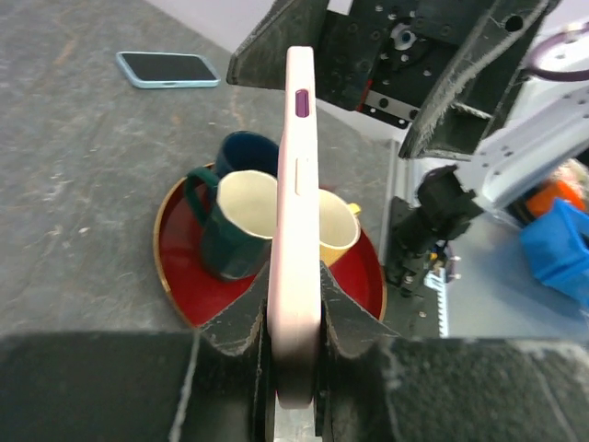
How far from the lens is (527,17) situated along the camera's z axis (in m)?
0.155

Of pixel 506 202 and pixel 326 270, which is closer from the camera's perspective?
pixel 326 270

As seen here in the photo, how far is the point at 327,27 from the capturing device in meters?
0.216

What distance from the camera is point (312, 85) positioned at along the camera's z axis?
146 mm

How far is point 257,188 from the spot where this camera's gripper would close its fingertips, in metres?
0.224

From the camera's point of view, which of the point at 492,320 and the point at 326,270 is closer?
the point at 326,270

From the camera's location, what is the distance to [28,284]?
0.320 m

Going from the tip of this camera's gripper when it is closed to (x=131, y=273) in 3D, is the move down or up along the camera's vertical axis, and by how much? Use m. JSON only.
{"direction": "down", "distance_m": 0.033}

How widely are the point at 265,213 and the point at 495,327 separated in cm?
46.3

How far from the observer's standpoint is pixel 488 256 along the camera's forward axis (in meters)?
0.707

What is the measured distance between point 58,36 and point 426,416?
67.6 cm

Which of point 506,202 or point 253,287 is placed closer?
point 253,287

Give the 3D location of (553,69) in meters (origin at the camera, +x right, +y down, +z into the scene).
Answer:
(0.219, -0.132, 0.308)

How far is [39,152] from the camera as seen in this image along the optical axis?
1.312 ft

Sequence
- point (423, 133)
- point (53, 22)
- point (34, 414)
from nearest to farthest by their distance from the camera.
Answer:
point (34, 414) → point (423, 133) → point (53, 22)

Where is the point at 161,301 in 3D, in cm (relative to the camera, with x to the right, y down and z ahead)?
(-14.1, 8.1, 36.5)

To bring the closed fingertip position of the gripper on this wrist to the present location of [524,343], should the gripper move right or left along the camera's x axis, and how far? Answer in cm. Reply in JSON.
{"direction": "right", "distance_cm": 2.3}

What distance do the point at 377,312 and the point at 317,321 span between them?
0.398m

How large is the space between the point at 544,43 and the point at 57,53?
0.591 metres

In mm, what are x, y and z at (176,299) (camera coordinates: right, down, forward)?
(-124, 77, 360)

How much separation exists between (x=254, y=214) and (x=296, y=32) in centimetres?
18.1

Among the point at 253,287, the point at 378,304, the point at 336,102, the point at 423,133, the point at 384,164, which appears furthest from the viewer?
the point at 384,164

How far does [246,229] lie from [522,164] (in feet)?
1.148

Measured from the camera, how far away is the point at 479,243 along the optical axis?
2.367 feet

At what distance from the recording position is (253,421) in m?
0.069

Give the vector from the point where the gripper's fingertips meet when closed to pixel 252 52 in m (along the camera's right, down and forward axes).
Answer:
(-0.020, -0.098, 0.019)

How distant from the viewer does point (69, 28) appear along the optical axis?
21.38 inches
